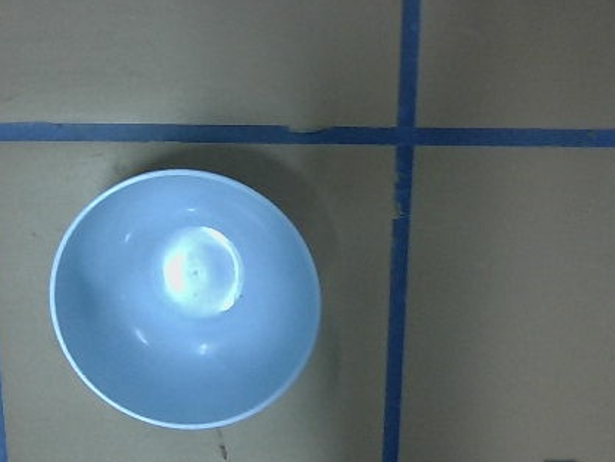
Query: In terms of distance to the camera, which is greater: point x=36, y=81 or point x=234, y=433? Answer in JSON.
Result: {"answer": "point x=234, y=433"}
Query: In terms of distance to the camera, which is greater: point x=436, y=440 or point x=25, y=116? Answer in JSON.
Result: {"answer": "point x=436, y=440"}
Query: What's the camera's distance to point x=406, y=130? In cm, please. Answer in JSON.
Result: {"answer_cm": 37.6}
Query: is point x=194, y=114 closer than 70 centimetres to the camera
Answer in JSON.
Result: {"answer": true}
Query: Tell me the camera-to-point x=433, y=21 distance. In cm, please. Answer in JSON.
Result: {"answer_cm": 36.3}
